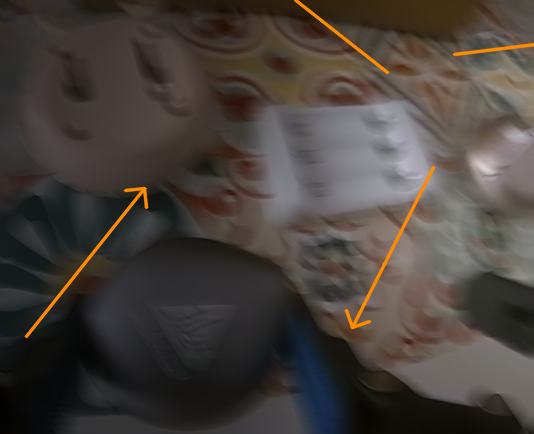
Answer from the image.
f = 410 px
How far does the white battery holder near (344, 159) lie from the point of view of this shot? 16.9 cm
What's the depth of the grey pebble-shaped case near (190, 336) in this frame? 9.7 cm
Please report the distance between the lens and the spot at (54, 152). 11.9 cm
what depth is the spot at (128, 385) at 9.3 cm
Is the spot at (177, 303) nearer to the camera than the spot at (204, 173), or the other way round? the spot at (177, 303)
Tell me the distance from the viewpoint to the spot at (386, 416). 7.2 cm
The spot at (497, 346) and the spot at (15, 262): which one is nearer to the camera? the spot at (15, 262)
